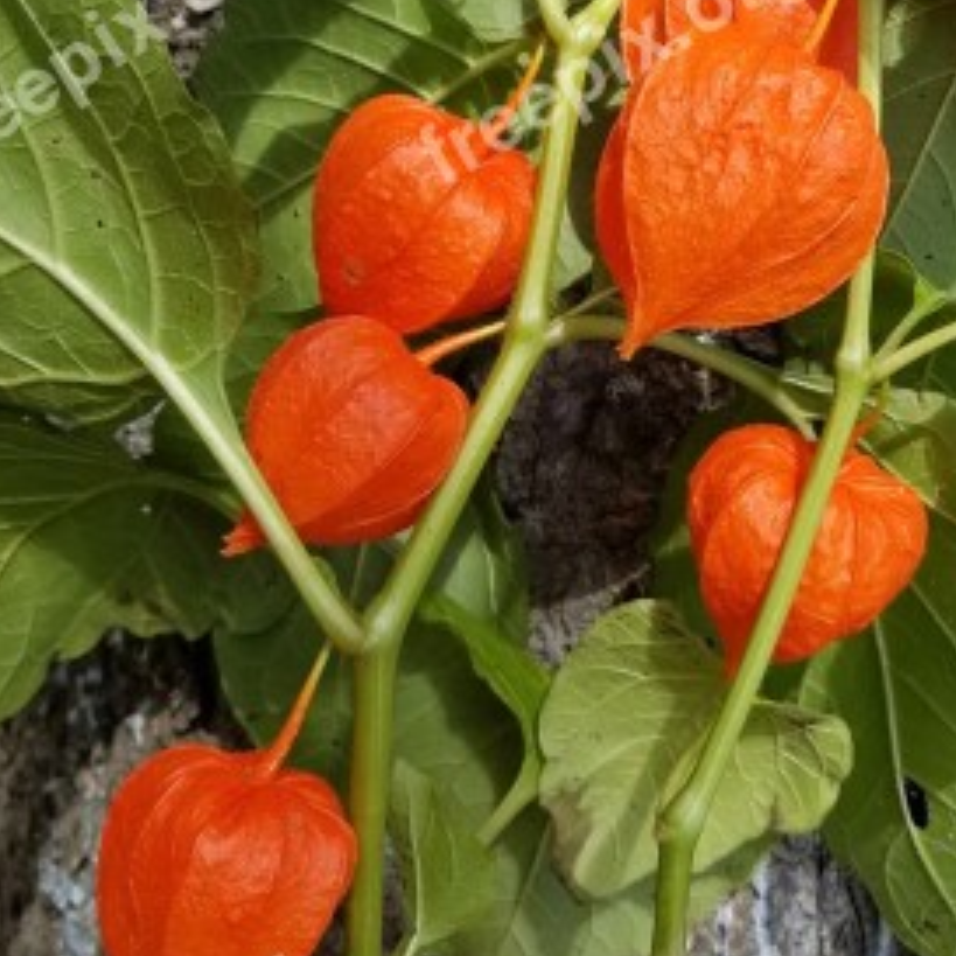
Q: Compute the depth of the ridged orange husk near 737,187 in camera coordinates.
A: 0.421 m
Q: In this picture, how far from the camera is the orange papery husk near 215,891?
A: 0.422 m
Q: Give the depth of the vine stem near 747,688 relative to the camera.
A: 0.428 m
Q: Quick one: depth of pixel 390,393?
A: 0.439 m
Q: Determine whether pixel 765,541 or pixel 82,569 is closer to the camera.
A: pixel 765,541
Q: From this vantage point, how far off is pixel 835,922?
A: 0.525 m
